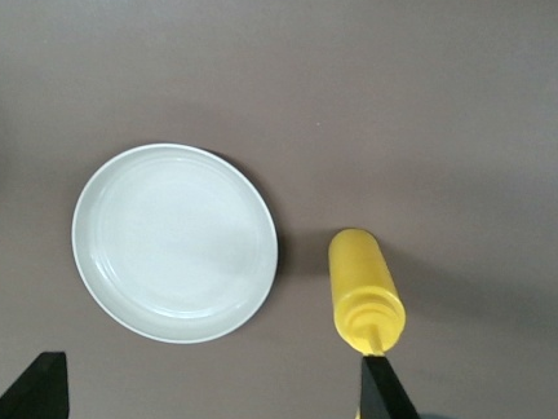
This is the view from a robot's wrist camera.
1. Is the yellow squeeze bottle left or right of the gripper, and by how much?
right: 87 mm
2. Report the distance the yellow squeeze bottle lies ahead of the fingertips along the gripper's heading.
about 156 mm
